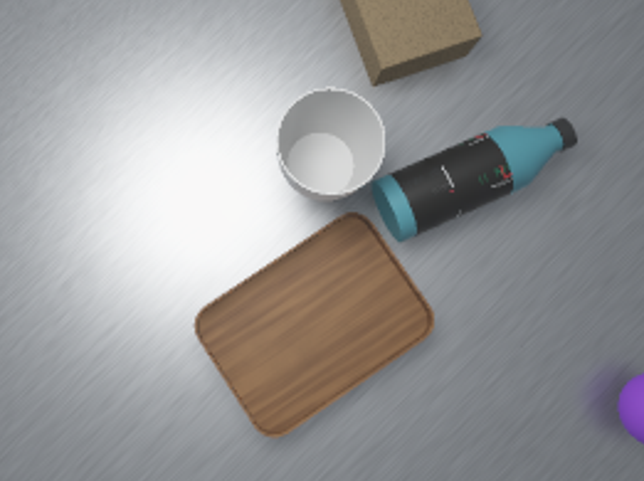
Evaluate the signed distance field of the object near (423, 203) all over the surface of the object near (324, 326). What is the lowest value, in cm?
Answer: about 0.9 centimetres
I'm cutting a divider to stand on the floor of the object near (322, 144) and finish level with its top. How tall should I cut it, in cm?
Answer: about 10.6 centimetres
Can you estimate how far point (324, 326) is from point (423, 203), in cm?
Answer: about 14.9 centimetres
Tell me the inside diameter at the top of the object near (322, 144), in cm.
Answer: about 8.9 centimetres
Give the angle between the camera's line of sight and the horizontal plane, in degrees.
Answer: about 82°
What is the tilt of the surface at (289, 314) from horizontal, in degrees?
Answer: about 0°
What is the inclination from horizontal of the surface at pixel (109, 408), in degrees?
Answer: about 0°
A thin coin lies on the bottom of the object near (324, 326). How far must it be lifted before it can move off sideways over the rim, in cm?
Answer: about 1.9 centimetres
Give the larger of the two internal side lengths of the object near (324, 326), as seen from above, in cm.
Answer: about 19.0 centimetres
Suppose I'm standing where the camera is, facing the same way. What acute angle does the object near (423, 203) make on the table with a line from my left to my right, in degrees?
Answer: about 24°
